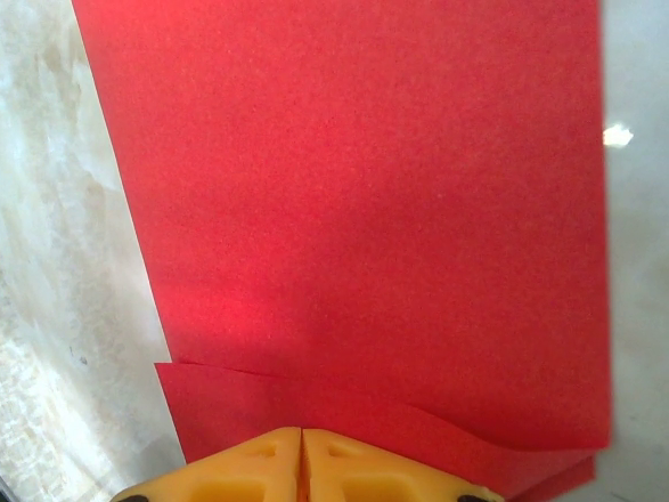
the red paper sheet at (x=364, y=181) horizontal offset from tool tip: right 8 millimeters
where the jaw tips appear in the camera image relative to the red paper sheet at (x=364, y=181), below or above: below
